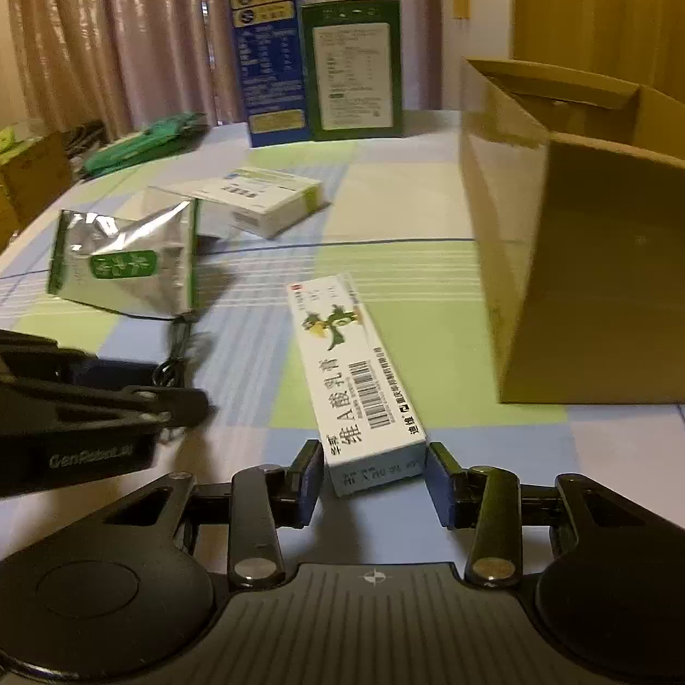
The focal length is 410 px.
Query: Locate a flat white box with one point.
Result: 267,200
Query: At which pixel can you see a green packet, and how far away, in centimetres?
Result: 141,140, 51 centimetres
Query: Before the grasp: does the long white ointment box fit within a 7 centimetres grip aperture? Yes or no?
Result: yes
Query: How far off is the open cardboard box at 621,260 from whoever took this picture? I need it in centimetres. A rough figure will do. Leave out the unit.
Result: 12
